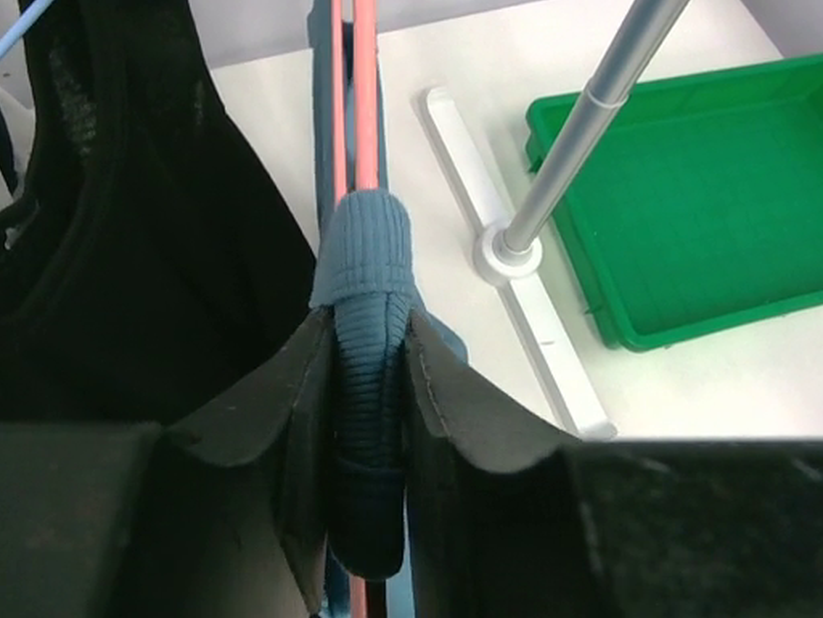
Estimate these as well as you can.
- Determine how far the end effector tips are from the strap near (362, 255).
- 2.3 centimeters.
